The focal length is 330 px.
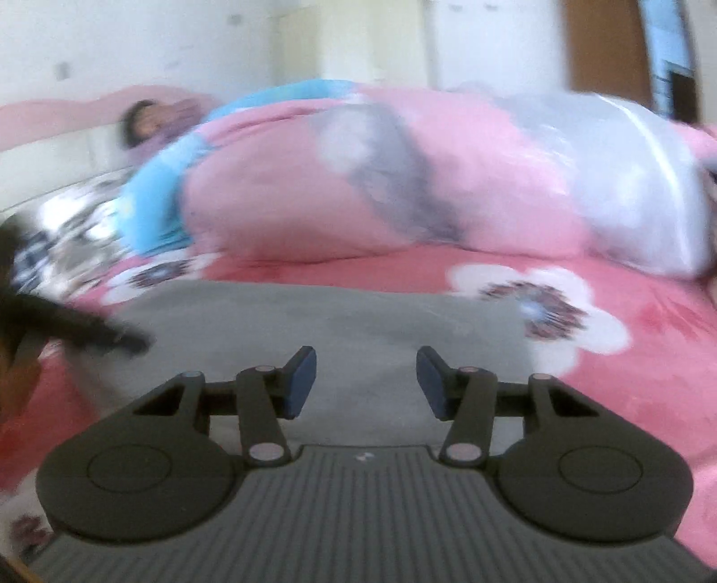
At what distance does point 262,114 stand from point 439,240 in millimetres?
391

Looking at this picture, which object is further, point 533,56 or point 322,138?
point 533,56

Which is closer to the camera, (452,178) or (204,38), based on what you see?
(452,178)

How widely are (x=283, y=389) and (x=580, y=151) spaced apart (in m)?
0.42

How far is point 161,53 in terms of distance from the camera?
1148 mm

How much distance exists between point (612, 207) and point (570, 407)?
1.284ft

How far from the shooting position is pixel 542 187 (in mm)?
362

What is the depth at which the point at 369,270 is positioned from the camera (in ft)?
1.51

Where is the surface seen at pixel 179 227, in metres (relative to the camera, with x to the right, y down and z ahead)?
(-0.364, -0.108, 0.578)

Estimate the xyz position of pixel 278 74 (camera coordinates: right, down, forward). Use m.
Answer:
(-0.622, -1.482, 2.007)

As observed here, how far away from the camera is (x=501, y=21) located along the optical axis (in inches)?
66.76

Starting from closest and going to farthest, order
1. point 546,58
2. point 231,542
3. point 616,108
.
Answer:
point 231,542
point 616,108
point 546,58

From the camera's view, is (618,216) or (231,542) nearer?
(231,542)

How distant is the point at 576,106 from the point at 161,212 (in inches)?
28.24

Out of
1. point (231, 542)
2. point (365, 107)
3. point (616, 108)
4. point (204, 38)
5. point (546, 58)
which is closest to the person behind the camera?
point (231, 542)

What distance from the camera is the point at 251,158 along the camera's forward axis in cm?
49.5

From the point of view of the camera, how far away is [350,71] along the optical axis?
1.87m

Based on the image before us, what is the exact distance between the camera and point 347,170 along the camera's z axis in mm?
460

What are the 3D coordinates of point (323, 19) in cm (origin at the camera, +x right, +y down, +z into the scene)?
(-28.5, -178.4, 175.0)

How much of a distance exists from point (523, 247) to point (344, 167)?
0.28 meters

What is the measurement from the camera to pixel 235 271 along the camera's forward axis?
1.663ft

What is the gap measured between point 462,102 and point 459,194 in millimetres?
139

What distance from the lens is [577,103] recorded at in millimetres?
346
